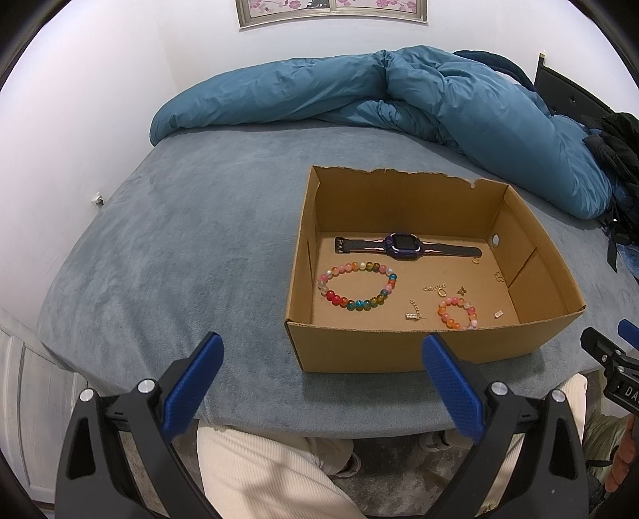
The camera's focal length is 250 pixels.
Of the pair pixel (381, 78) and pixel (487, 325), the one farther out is pixel (381, 78).
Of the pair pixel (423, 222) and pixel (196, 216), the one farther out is pixel (196, 216).
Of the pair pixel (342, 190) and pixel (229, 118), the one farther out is pixel (229, 118).
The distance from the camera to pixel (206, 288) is 305mm.
